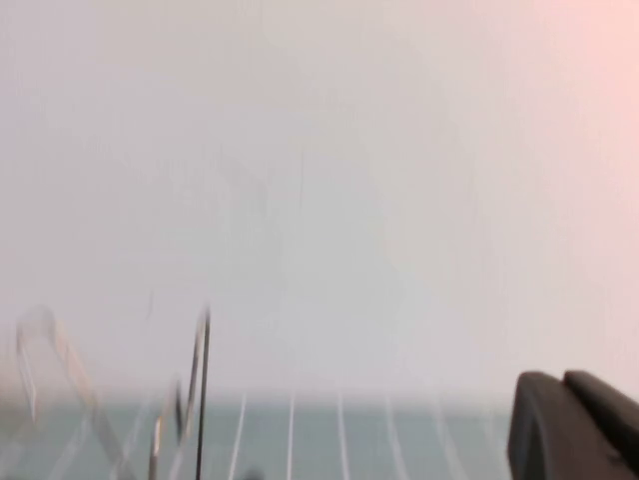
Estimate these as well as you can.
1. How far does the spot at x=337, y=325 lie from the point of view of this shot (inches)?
23.7 in
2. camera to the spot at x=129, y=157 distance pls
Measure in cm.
54.5 cm
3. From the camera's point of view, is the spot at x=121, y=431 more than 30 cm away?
Yes
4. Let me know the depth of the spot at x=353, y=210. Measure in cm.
56.1 cm
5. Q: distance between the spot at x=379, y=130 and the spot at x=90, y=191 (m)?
0.268 m
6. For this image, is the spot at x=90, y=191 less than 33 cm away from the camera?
No
